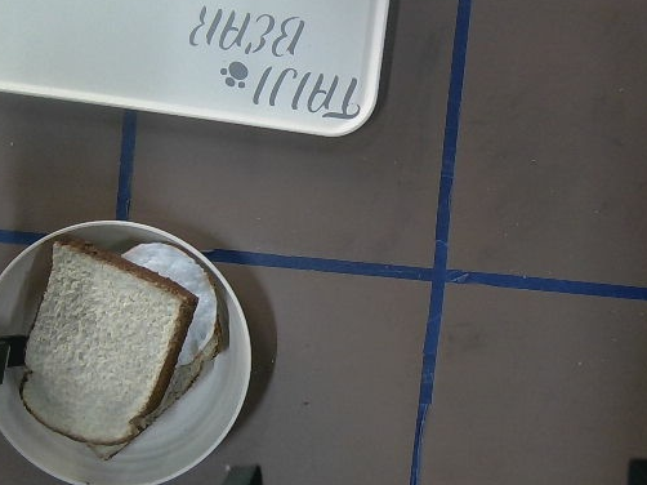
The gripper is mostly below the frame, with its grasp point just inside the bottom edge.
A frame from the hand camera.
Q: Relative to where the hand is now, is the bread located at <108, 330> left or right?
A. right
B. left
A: B. left
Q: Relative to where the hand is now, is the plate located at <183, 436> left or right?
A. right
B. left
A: B. left
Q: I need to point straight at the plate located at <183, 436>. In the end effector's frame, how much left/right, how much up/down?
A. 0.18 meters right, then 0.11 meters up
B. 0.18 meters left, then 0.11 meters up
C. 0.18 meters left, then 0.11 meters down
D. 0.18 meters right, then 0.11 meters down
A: C. 0.18 meters left, then 0.11 meters down
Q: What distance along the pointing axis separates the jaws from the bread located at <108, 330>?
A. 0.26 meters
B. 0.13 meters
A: A. 0.26 meters
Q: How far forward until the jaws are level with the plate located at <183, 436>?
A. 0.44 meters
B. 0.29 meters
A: B. 0.29 meters
